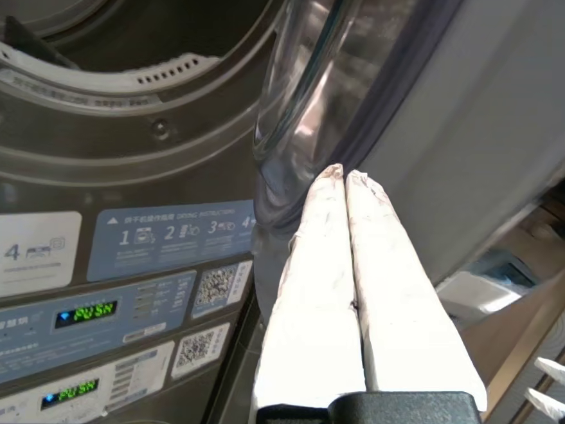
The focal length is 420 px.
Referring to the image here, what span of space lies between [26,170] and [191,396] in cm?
55.3

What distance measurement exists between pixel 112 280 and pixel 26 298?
0.090 meters

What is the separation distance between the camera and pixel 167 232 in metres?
0.541

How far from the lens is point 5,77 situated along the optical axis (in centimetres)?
38.0

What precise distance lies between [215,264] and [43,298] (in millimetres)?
235

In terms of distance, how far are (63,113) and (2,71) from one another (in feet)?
0.193

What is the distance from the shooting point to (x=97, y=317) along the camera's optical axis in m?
0.532

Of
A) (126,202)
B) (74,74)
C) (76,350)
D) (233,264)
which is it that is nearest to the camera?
(74,74)

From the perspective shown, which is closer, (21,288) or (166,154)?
(21,288)

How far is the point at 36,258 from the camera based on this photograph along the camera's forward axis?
44.0 cm

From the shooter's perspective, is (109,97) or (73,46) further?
(73,46)

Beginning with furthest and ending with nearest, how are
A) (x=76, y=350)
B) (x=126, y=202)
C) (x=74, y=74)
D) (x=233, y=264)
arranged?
(x=233, y=264) > (x=76, y=350) > (x=126, y=202) > (x=74, y=74)

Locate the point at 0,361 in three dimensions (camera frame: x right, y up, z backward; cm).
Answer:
(-30.5, -16.2, -47.2)

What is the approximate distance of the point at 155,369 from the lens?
67.2cm

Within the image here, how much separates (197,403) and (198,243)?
16.00 inches

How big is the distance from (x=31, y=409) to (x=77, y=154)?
1.104 ft

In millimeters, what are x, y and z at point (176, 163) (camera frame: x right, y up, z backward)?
(-126, 57, -510)

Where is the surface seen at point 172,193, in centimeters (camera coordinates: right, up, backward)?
(-13.3, 2.3, -51.8)

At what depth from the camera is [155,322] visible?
61.1 centimetres

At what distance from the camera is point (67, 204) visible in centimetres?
43.3

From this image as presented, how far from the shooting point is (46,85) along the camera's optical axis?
0.405m

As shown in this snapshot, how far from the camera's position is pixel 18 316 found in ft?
1.503

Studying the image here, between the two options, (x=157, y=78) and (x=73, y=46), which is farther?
(x=73, y=46)
